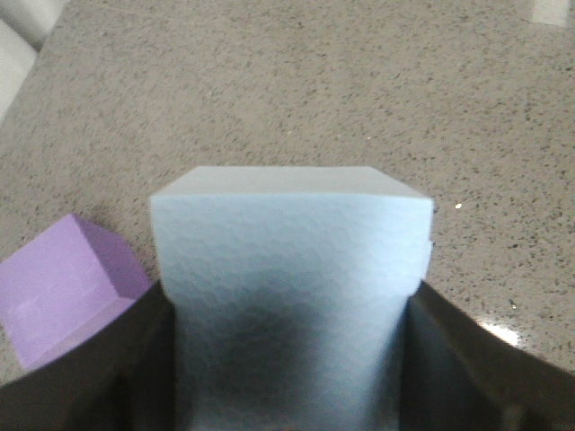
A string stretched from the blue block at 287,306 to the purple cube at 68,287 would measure 0.19 m.
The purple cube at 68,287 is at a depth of 0.24 m.
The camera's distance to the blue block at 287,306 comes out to 0.09 m.
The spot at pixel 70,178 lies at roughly 0.33 m from the camera.
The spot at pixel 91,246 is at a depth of 0.24 m.
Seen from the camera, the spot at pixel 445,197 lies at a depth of 0.29 m.
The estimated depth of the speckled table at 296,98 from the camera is 0.33 m.
